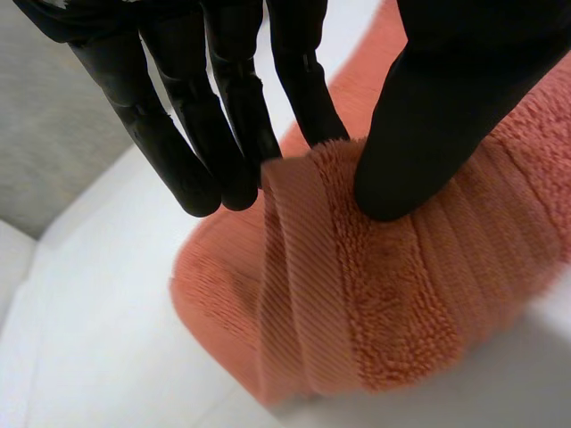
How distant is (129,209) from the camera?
39.9cm

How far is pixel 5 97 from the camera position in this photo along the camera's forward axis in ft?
1.661

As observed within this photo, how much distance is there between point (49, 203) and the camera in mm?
594

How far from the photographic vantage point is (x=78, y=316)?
29.9 centimetres

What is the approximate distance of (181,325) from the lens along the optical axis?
214 millimetres

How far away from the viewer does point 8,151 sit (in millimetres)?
535

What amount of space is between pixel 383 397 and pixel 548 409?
49mm

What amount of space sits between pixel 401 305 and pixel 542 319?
0.050 meters

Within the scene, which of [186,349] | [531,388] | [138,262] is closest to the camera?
[531,388]

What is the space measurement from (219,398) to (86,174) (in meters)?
0.562

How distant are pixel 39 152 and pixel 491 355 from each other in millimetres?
656

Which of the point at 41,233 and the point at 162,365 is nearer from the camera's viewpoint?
the point at 162,365

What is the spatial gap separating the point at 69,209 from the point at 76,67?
0.229 m

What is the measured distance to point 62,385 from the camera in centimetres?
24.6

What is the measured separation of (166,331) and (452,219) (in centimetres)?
18.2

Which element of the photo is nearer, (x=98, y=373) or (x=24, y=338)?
(x=98, y=373)

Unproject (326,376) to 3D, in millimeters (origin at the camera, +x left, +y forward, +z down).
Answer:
(-12, 106, 49)

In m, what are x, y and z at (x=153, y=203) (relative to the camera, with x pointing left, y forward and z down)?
(0.138, 0.365, -0.014)

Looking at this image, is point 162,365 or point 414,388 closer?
point 414,388

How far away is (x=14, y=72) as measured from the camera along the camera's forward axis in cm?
49.9

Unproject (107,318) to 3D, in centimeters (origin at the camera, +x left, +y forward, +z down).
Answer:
(13.8, 26.9, 7.9)

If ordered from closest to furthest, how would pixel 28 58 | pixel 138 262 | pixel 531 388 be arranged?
pixel 531 388 < pixel 138 262 < pixel 28 58

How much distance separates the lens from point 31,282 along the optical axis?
44.3 cm
